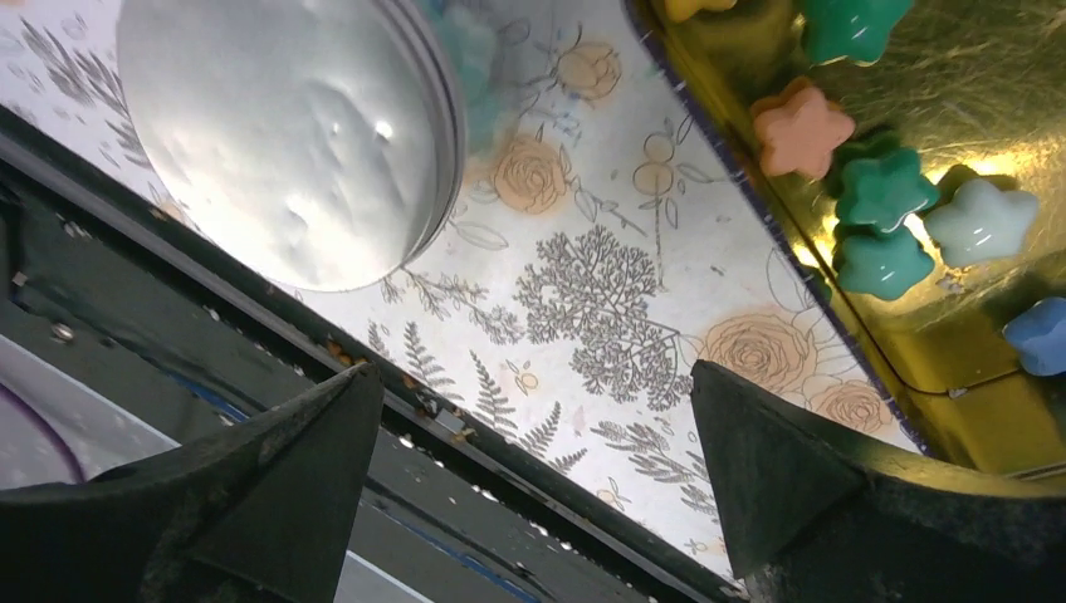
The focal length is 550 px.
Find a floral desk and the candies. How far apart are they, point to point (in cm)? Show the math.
Floral desk: at (605, 300), depth: about 20.4 cm
Candies: at (880, 189), depth: about 14.2 cm
Difference in the image plane: about 7.1 cm
Depth difference = 20.4 - 14.2 = 6.2 cm
Total distance = sqrt(difference in the image plane^2 + depth difference^2) = sqrt(7.1^2 + 6.2^2) = 9.4 cm
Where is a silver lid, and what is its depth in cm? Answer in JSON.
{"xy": [289, 124], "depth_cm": 12.3}
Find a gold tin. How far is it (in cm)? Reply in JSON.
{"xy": [1005, 76], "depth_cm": 13.5}
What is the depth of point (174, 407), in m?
0.312
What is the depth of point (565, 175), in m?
0.184
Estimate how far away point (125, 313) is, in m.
0.284
